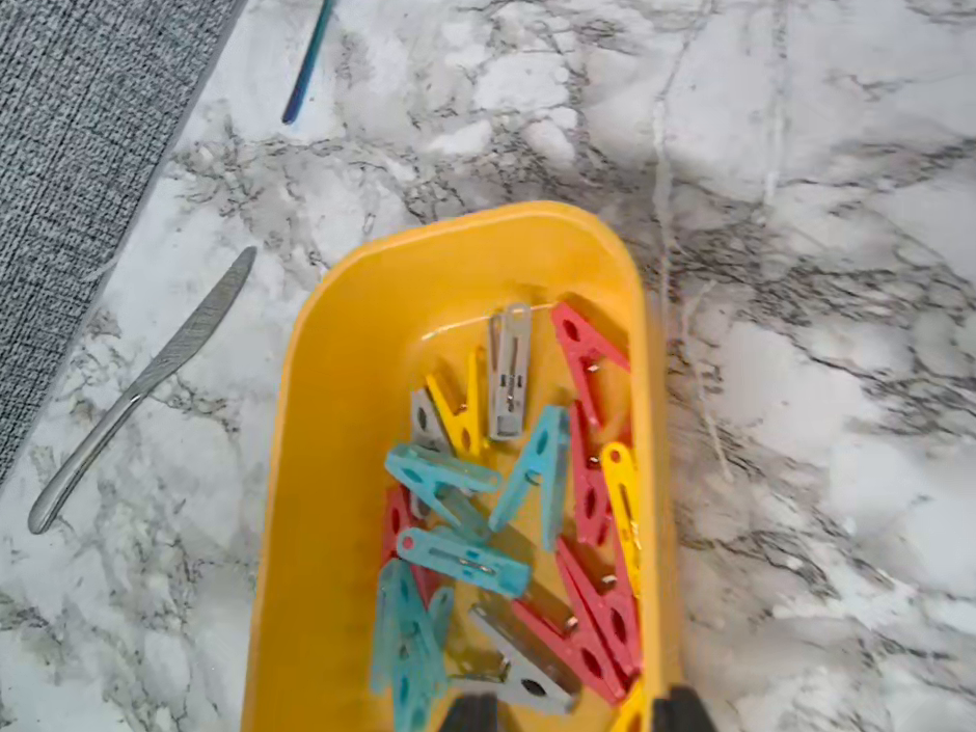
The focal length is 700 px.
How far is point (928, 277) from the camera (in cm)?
25.9
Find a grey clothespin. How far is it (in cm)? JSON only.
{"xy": [510, 325], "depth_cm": 32.1}
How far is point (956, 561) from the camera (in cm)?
23.2
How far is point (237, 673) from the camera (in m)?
0.352
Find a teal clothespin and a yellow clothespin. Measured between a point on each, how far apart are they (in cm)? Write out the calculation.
Teal clothespin: pixel (434, 550), depth ≈ 29.6 cm
Yellow clothespin: pixel (462, 421), depth ≈ 31.7 cm
Gap in the image plane ≈ 5.0 cm
Depth gap = 31.7 − 29.6 = 2.1 cm
Distance = √(gap in the image plane² + depth gap²) = √(5.0² + 2.1²) = 5.4 cm
